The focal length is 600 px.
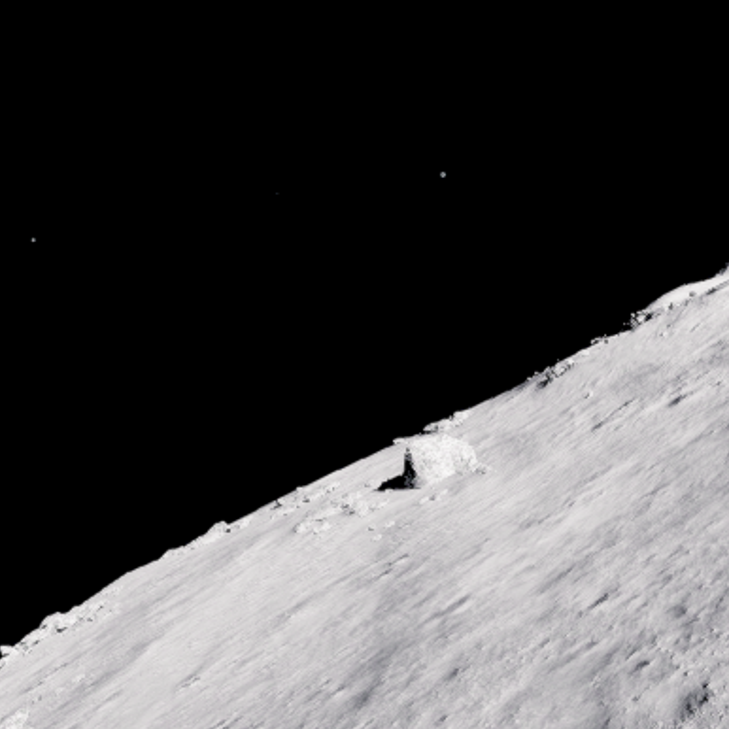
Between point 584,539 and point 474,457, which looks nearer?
point 584,539

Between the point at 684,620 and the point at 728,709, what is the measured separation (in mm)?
2326

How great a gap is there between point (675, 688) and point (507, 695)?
9.11 ft

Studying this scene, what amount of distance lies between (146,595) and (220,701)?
17.5m

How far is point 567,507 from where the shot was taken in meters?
17.0

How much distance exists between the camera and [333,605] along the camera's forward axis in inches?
721

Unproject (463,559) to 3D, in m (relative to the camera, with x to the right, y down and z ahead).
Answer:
(2.84, 5.78, 16.98)

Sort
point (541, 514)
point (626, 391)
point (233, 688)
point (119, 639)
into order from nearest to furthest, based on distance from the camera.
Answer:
point (233, 688)
point (541, 514)
point (119, 639)
point (626, 391)

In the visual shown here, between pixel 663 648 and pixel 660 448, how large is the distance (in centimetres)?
1075

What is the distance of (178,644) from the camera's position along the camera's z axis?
21296 millimetres

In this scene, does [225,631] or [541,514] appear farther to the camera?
[225,631]

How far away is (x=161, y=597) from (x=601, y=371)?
27003 millimetres

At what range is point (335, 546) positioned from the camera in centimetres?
2461

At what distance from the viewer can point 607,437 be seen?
880 inches

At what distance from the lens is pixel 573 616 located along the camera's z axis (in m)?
10.6

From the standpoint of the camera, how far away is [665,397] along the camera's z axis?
23886mm

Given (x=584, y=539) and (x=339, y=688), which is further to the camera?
(x=584, y=539)

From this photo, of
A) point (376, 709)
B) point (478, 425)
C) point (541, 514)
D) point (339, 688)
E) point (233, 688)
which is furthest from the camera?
point (478, 425)

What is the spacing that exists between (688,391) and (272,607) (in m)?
17.2

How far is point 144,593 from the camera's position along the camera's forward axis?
30886 mm

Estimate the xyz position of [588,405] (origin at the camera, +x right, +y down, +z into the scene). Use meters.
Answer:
(10.68, 2.26, 29.68)

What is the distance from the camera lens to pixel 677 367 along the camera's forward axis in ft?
93.7

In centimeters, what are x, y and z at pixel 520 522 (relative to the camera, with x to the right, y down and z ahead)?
(462, 486, 1781)
